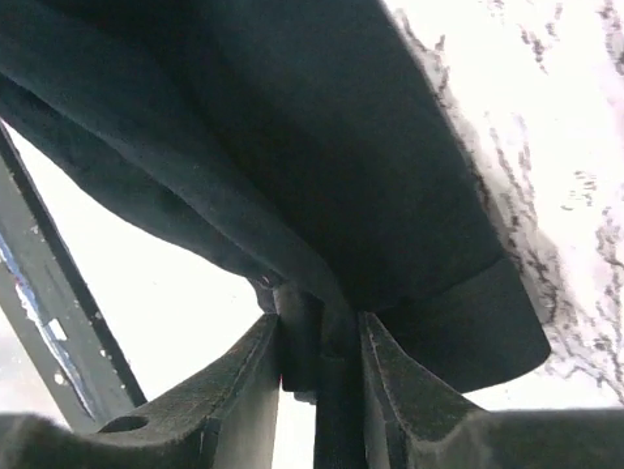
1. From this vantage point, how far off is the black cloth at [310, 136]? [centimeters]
15.4 cm.
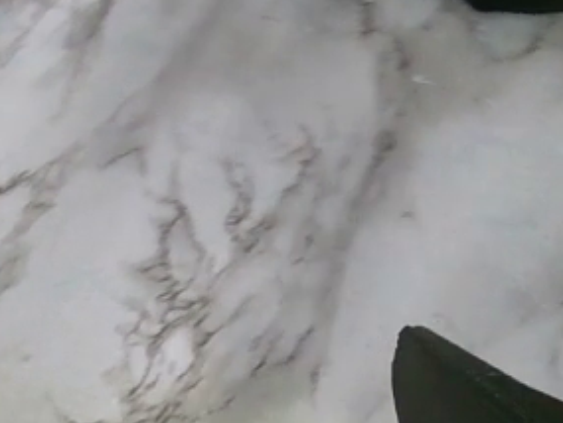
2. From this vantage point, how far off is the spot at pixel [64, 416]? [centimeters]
29.2 cm.
